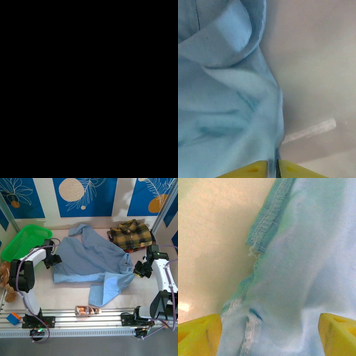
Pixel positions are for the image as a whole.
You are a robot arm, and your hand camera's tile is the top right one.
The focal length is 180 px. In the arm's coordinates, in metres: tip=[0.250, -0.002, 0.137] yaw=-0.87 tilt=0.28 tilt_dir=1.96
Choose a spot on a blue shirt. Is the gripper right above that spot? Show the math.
Blue shirt: at (195, 111)
Where the gripper would land: (300, 95)
Gap right in the picture: about -0.135 m
Gap up in the picture: about -0.027 m
Picture right, in the arm's axes = (cos(yaw), sin(yaw)) = (cos(-0.87), sin(-0.87)) = (0.645, -0.764)
Picture up, in the arm's axes = (-sin(yaw), cos(yaw)) = (0.764, 0.645)
Move = gap right * picture right + gap up * picture up = -0.135 * (0.645, -0.764) + (-0.027) * (0.764, 0.645) = (-0.108, 0.086) m
New position = tip + move = (0.250, -0.002) + (-0.108, 0.086) = (0.142, 0.084) m
Distance to move = sqrt((-0.108)^2 + 0.086^2) = 0.138 m
Lined up (within 0.02 m)? 0.138 >= 0.02, so no
